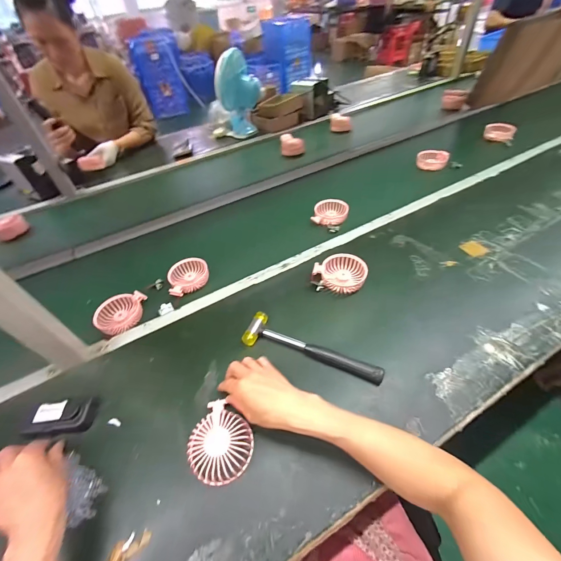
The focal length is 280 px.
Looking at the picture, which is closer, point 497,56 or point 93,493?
point 93,493

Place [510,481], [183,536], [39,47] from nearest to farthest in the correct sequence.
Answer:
[183,536]
[510,481]
[39,47]

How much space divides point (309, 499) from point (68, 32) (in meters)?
1.56

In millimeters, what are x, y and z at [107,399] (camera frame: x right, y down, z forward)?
(-283, 194, 457)

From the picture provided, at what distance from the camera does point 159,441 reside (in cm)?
41.8

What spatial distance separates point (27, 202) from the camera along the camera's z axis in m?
0.98

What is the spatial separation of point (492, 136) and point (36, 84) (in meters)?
1.71

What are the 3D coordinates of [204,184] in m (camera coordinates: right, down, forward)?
(-0.343, -0.433, 1.261)

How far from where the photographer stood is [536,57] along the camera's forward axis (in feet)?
3.55

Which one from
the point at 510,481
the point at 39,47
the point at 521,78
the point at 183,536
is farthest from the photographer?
the point at 521,78

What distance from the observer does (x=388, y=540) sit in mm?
428

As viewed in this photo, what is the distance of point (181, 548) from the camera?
0.33m

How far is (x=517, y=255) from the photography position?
613 millimetres

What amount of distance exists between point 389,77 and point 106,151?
165.0 cm

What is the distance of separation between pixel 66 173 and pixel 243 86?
726 millimetres

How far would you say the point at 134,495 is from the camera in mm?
374

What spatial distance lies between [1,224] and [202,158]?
714 millimetres

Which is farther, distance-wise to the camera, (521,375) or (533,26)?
(533,26)

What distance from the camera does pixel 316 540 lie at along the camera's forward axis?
333mm

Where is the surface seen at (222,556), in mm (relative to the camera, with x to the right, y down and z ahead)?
(-68, 323, 329)

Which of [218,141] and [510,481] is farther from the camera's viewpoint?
[218,141]

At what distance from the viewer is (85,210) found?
1010 mm

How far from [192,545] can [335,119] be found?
4.565 feet
